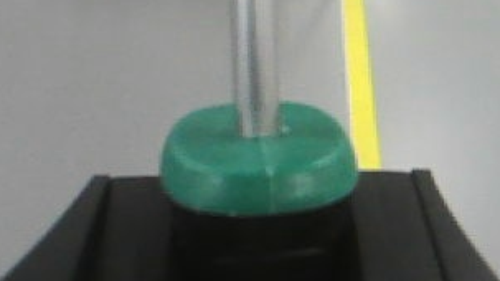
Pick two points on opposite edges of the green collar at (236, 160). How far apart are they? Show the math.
Actual size ≈ 2.5 cm
Opposite edges: (160, 163), (353, 157)
Size in the image = sqrt((353 - 160)^2 + (163 - 157)^2) = 193 px
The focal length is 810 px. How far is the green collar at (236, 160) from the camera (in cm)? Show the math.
Distance from the camera = focal length * actual size / size in the image = 810 * 2.5 / 193 = 10.5 cm
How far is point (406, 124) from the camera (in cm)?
170.3
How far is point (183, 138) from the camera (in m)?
0.108
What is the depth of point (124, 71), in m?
1.724
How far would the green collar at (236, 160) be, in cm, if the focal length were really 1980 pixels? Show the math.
Distance from the camera = focal length * actual size / size in the image = 1980 * 2.5 / 193 = 25.6 cm
